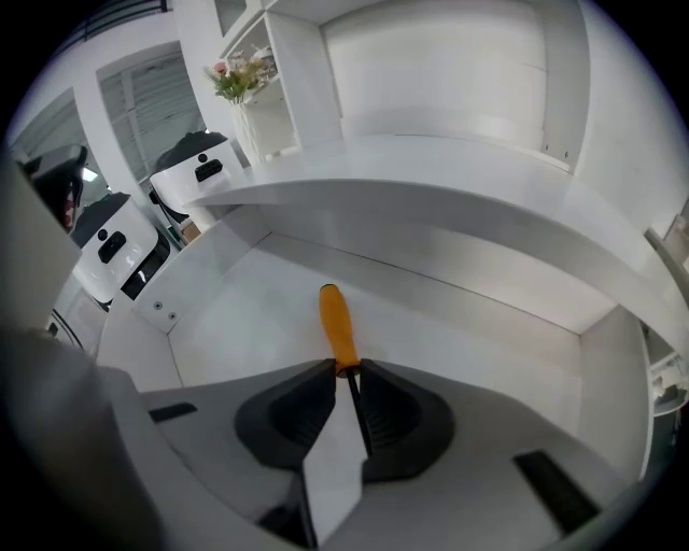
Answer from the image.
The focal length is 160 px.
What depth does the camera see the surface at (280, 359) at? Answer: 15.1 centimeters
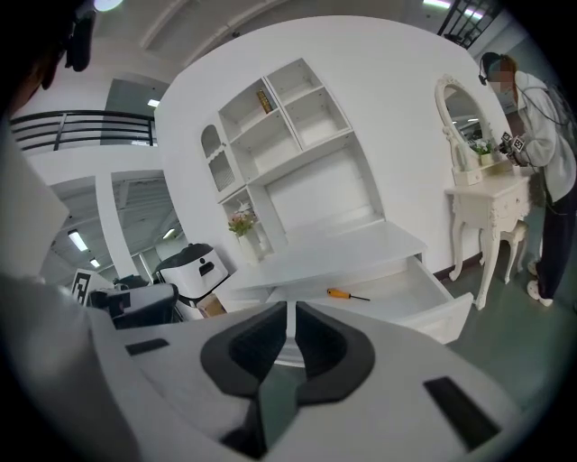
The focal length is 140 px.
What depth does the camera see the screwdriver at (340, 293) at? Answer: 47.1 centimeters
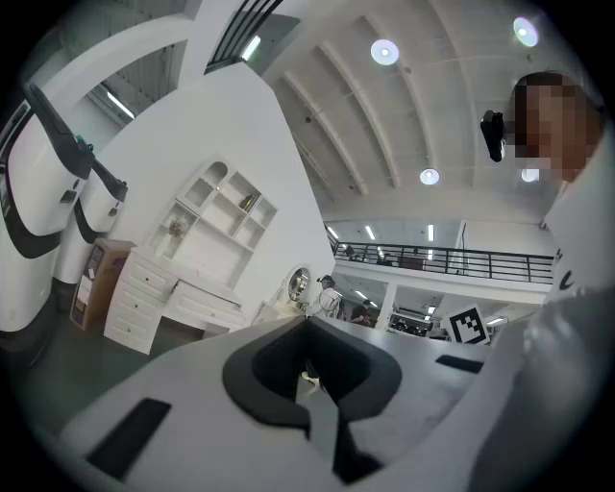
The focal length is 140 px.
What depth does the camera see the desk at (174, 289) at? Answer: 70.5 centimeters
